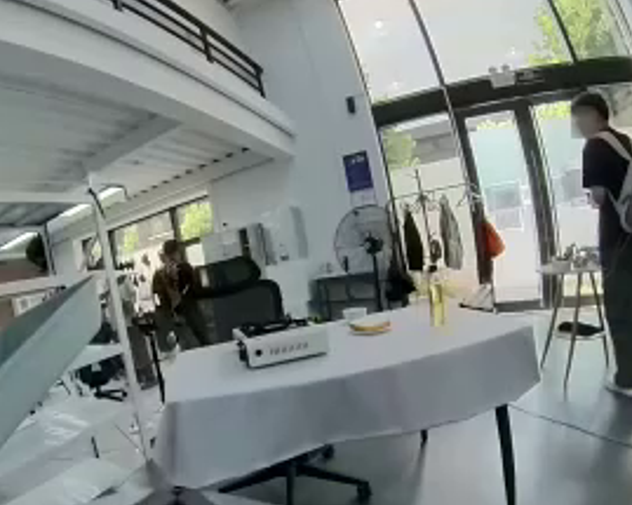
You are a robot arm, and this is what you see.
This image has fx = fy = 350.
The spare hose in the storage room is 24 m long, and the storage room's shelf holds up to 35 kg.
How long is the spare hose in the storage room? 24 m
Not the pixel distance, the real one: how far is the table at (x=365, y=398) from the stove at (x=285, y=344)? approx. 0.28 m
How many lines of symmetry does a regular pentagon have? Five
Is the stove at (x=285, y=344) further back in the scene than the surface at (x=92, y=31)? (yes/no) no
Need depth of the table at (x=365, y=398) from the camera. approx. 0.88 m
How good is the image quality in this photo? The photo is soft and low in detail, with bright daylight coming through the windows.
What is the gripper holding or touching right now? Nothing that can be seen
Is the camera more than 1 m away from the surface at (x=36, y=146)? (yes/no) yes
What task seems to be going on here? Unclear; perhaps a cooking setup
